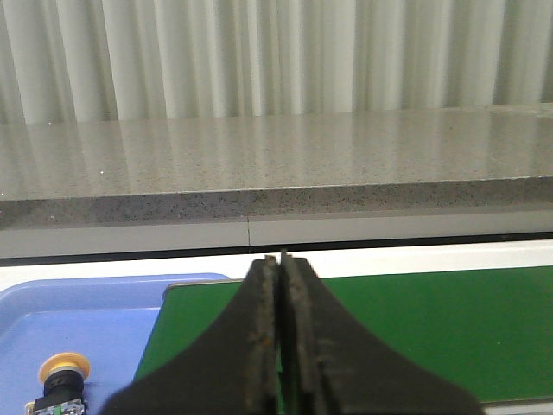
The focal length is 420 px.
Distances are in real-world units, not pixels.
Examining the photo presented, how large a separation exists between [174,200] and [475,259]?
40.2 cm

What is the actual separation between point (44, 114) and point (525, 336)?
1188 millimetres

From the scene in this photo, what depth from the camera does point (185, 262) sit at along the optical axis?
1.909ft

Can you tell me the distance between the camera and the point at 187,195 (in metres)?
0.566

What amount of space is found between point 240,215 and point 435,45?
2.371ft

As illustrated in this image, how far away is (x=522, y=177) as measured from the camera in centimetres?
56.2

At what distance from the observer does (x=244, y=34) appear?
41.32 inches

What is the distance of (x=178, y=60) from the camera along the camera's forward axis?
1.079m

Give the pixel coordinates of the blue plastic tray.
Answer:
(96,321)

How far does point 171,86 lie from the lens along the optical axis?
43.82 inches

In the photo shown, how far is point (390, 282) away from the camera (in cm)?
38.4

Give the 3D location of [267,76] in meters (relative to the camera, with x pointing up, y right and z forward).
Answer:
(0.285, -0.025, 1.080)

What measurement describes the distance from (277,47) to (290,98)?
0.126 m

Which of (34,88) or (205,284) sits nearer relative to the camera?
(205,284)

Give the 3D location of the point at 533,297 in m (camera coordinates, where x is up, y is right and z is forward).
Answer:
(-0.091, 0.212, 0.354)

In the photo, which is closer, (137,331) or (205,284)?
(205,284)

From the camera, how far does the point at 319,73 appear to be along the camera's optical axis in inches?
42.65

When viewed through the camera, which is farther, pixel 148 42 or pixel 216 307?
pixel 148 42
